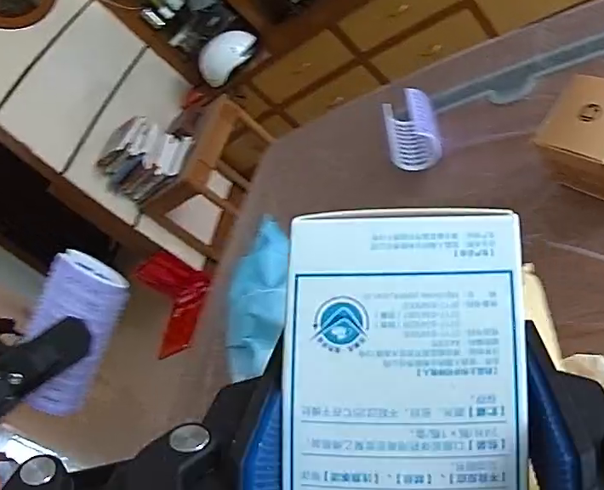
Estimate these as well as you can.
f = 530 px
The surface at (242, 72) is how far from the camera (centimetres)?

205.6

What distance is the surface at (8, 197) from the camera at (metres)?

3.059

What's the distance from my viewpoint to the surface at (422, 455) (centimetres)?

8.2

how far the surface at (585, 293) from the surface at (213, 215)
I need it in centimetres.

208.8

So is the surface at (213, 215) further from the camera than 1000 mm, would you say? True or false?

True

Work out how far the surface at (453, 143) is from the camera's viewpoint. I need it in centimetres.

39.6

